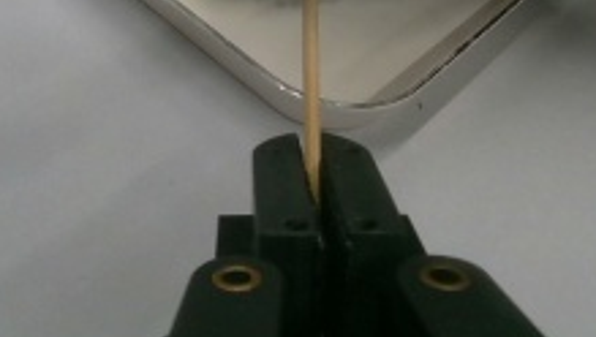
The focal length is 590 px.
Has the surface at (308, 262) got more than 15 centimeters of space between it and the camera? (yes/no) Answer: no
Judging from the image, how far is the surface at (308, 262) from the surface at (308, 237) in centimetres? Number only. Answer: 0.3
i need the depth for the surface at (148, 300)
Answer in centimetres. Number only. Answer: 13.8
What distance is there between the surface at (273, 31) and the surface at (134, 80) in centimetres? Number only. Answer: 5.0
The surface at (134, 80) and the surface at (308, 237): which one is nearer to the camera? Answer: surface at (308, 237)
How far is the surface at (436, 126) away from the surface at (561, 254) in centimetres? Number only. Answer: 5.1
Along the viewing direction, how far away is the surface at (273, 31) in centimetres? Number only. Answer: 19.6
